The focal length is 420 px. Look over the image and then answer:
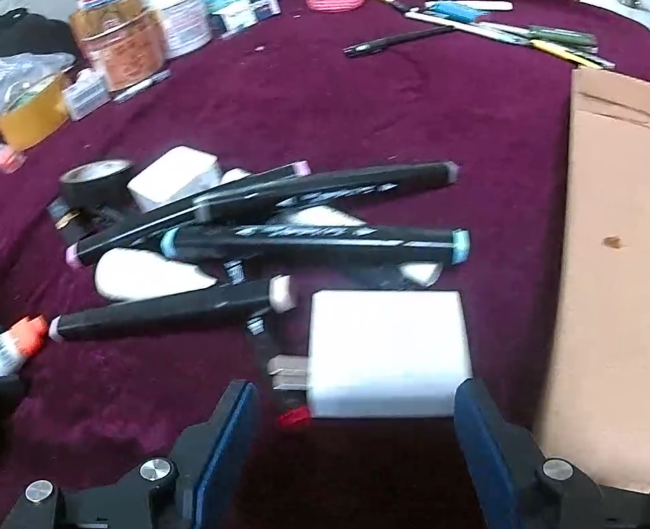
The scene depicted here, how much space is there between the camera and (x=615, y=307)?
0.158 m

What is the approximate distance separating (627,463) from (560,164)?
188 millimetres

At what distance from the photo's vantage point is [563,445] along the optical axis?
5.02 inches

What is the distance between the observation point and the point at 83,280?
22.6 cm

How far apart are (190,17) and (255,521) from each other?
1.666ft

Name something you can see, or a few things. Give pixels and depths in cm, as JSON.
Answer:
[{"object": "maroon tablecloth", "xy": [349, 111], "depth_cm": 29.8}, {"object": "white charger", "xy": [386, 351], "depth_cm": 14.0}]

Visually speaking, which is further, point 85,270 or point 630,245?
point 85,270

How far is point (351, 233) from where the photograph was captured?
7.16 inches

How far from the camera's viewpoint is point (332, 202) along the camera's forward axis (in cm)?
21.5

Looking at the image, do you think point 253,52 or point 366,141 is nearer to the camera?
point 366,141

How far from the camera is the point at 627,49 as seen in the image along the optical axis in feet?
1.177

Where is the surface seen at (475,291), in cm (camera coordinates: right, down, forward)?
(6.9, 1.2, 18.2)

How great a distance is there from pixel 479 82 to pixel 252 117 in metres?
0.190

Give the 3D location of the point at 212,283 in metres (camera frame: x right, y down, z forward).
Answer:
(-0.053, 0.009, 0.192)

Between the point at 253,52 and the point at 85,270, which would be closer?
the point at 85,270

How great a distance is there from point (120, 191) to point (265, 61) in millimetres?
217

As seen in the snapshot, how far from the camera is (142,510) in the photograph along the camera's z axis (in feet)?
0.203

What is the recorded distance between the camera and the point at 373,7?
475 millimetres
